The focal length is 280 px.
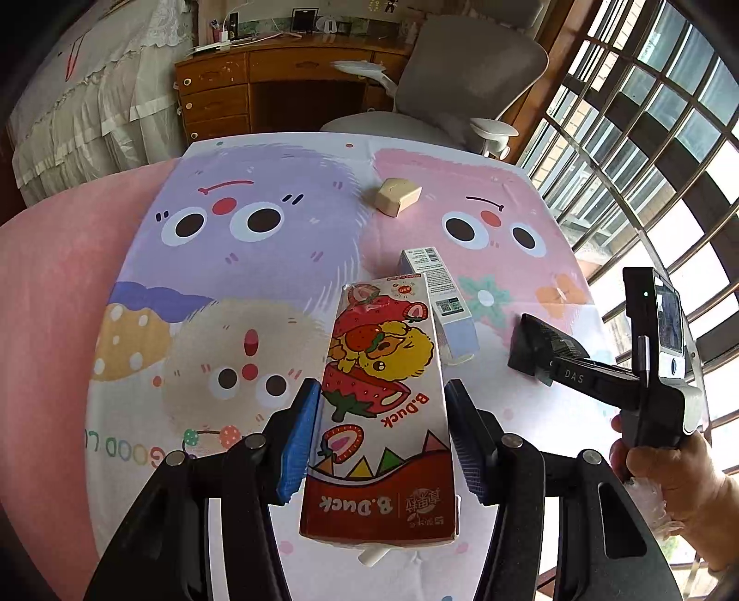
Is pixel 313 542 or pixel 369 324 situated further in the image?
pixel 313 542

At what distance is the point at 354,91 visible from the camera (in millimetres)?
908

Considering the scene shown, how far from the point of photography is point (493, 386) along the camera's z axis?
0.262m

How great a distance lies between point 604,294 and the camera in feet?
4.807

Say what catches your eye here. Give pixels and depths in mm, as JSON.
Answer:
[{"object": "beige block", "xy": [397, 197], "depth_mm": 325}, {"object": "wooden desk", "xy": [259, 88], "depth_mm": 833}, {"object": "black packet", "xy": [541, 340], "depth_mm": 269}, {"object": "grey office chair", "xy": [467, 79], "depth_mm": 654}]

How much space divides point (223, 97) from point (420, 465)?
1.413 m

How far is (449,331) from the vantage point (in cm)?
23.9

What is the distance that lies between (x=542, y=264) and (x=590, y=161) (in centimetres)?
56.7

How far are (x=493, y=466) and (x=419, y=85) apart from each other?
1.123 meters

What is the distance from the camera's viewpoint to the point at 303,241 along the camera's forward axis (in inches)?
11.84

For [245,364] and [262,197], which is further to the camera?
[262,197]

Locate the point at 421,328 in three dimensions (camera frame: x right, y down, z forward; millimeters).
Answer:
(19, 5, 129)

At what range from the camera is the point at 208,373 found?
21.8 cm

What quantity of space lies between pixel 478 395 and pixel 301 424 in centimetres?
21.1

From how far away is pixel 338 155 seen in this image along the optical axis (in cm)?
39.1

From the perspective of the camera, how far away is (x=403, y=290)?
0.499 feet

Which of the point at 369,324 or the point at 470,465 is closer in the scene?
the point at 470,465

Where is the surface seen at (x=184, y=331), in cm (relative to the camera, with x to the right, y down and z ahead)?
(-19.0, 1.5, 22.9)
